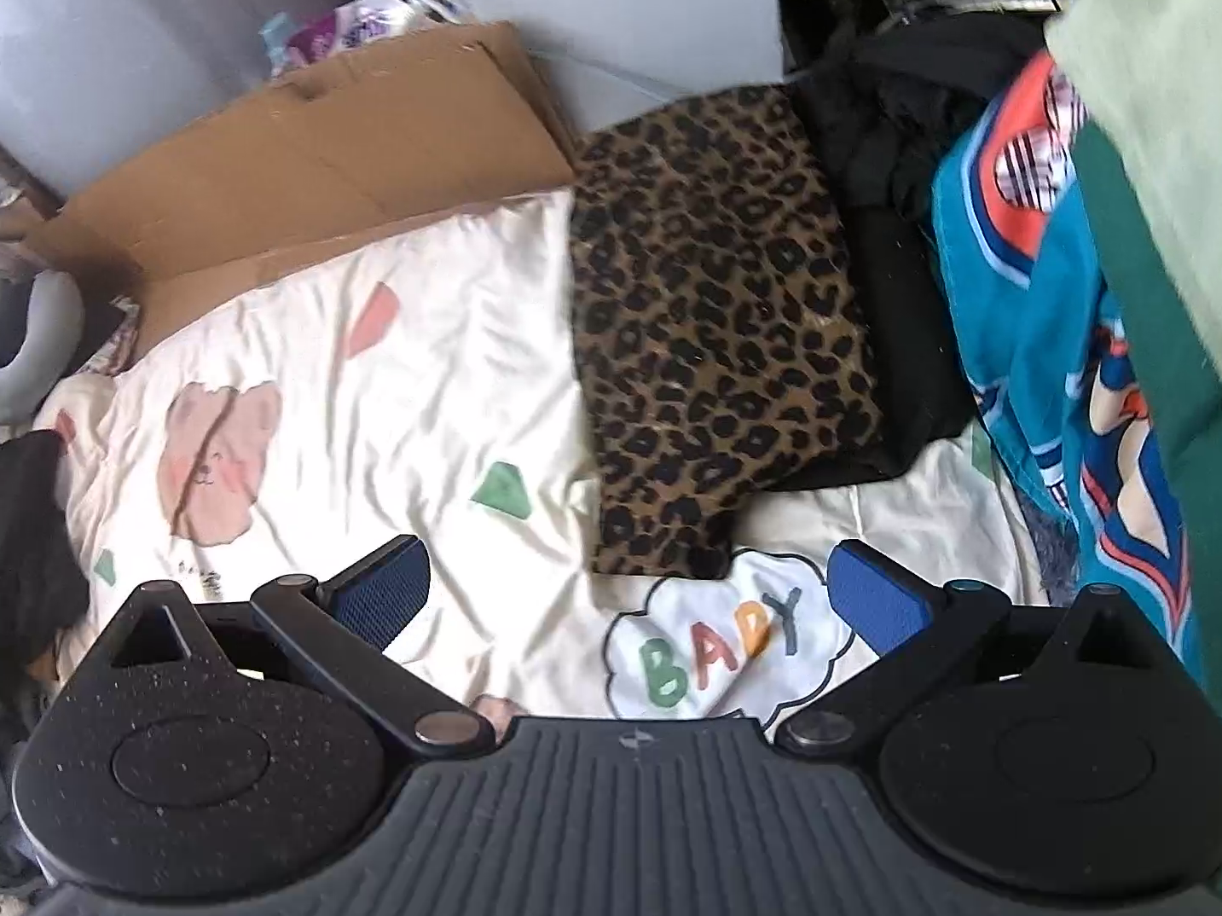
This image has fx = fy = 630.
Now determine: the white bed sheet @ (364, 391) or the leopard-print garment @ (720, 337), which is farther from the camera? white bed sheet
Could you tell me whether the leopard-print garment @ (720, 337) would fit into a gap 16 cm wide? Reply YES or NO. NO.
